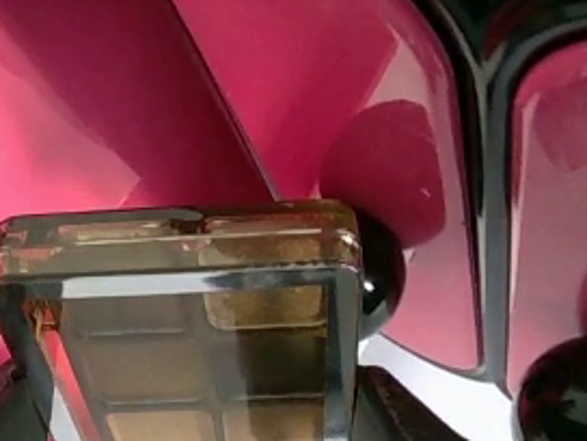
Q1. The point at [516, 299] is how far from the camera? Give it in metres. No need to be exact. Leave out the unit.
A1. 0.16

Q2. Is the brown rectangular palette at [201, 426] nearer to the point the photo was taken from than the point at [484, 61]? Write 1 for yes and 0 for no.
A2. 0

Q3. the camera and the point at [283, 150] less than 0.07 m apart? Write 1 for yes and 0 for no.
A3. 0

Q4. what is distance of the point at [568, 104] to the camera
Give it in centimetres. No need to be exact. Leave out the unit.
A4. 10

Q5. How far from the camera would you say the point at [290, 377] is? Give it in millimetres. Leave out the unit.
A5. 134

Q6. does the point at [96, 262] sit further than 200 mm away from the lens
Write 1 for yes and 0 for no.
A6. 0

